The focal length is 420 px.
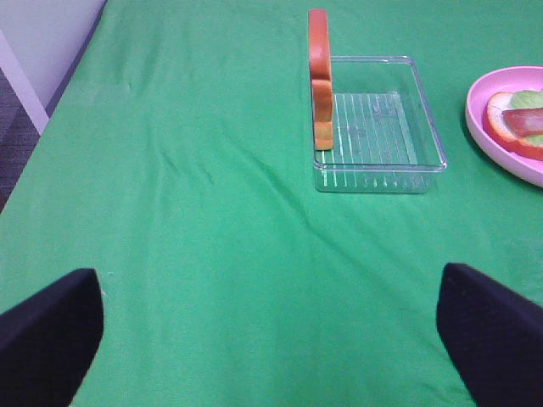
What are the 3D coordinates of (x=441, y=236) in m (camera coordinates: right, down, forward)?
(0.171, 0.051, 0.421)

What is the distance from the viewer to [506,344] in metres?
0.092

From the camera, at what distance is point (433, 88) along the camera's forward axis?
57.1 centimetres

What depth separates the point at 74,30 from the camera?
633 mm

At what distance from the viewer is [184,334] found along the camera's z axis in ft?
1.173

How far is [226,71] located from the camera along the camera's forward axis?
1.956 ft

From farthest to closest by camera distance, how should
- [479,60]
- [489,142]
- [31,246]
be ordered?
[479,60] → [489,142] → [31,246]

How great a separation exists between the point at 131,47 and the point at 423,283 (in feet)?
1.706

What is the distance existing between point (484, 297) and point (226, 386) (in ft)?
0.920

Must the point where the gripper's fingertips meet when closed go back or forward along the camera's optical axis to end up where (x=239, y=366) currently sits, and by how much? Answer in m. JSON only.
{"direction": "forward", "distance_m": 0.220}

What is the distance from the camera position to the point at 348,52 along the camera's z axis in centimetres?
62.7

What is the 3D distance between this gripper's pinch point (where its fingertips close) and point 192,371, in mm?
256

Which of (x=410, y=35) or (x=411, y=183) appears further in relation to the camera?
(x=410, y=35)

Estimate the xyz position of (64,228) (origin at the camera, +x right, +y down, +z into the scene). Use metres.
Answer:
(-0.208, 0.044, 0.426)

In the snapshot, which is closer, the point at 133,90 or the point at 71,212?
the point at 71,212

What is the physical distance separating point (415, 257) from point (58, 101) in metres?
0.477

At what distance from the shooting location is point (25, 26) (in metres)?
0.530

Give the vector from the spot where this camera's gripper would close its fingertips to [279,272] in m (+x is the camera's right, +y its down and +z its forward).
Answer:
(0.009, 0.051, 0.273)

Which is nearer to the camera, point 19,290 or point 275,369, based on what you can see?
point 275,369

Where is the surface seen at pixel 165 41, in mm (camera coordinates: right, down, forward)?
(-161, -220, 645)

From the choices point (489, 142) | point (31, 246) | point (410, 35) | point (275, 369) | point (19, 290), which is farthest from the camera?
point (410, 35)

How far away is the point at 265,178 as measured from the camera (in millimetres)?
468

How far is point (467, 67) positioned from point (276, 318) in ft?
1.507

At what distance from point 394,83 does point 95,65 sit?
41.8 cm

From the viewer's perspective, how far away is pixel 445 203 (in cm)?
44.7

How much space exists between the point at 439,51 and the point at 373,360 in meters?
0.474

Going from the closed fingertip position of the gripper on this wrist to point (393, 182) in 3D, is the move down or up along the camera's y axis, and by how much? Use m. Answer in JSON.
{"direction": "up", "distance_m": 0.034}
